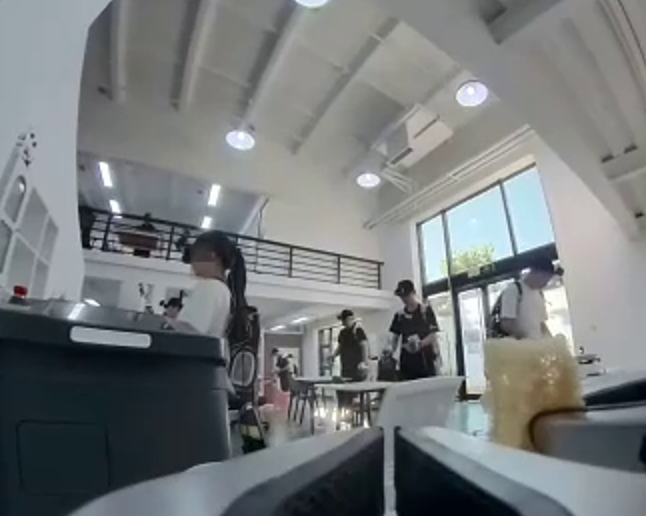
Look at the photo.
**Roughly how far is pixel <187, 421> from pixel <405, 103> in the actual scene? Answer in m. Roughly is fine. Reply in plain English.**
I'd say 5.9 m.

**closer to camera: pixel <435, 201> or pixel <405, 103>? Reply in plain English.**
Closer: pixel <405, 103>

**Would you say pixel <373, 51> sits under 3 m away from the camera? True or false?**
false

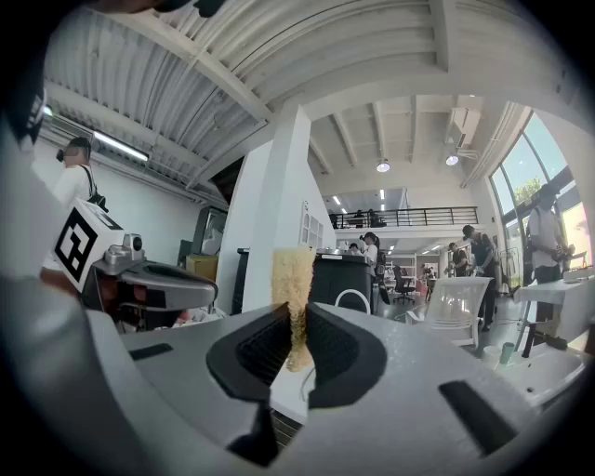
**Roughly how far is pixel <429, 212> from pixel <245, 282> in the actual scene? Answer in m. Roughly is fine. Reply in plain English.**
I'd say 7.1 m.

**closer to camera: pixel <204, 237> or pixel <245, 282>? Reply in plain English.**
Closer: pixel <245, 282>

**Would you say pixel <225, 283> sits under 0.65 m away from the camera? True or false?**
false

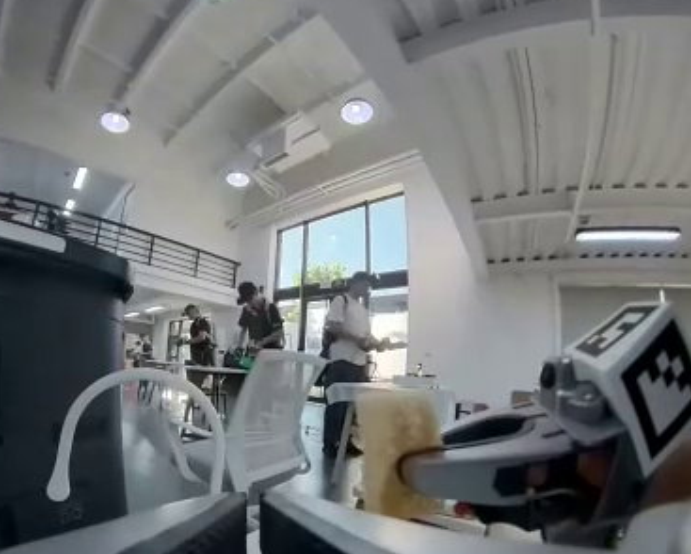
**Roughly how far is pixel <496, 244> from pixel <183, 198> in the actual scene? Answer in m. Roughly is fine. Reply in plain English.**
I'd say 6.3 m.

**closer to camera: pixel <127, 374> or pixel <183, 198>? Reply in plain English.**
Closer: pixel <127, 374>

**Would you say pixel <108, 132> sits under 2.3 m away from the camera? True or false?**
false

